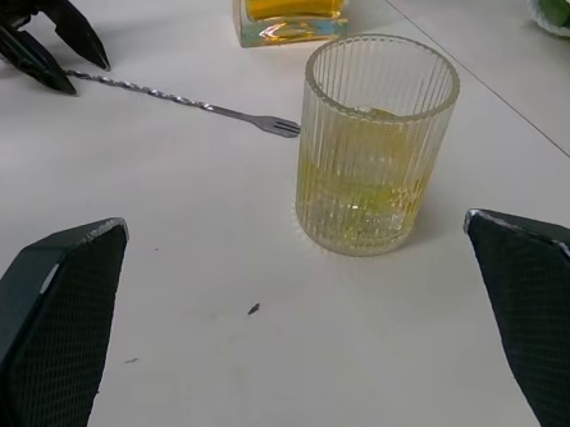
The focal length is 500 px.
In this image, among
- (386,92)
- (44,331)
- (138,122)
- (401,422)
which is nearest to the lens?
(44,331)

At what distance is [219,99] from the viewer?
351 mm

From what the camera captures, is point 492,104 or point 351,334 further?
point 492,104

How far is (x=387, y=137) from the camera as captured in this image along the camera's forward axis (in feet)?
0.68

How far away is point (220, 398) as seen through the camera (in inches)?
8.48

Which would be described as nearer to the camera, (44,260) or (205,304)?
(44,260)

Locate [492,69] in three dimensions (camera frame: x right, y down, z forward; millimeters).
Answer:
(157, -110, 389)

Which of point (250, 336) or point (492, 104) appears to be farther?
point (492, 104)

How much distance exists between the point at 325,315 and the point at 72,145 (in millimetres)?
192

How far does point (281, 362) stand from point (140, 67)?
9.93 inches

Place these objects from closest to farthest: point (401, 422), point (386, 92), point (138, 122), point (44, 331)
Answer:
point (44, 331) < point (401, 422) < point (386, 92) < point (138, 122)

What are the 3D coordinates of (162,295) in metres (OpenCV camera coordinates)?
(-0.061, 0.041, 0.246)

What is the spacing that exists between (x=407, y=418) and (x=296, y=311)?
0.07 meters

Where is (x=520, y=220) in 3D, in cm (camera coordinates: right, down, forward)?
(4.2, 0.1, 9.4)

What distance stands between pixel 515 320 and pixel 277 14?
1.127 feet

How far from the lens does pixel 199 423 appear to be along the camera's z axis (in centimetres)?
20.8

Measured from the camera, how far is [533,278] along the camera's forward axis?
8.4cm

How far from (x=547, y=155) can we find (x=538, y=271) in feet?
0.92

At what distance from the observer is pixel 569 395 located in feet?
0.25

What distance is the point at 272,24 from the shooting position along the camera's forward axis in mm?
389

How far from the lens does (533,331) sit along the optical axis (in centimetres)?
8.5

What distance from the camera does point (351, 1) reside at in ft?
1.48

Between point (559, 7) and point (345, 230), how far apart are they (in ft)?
0.98
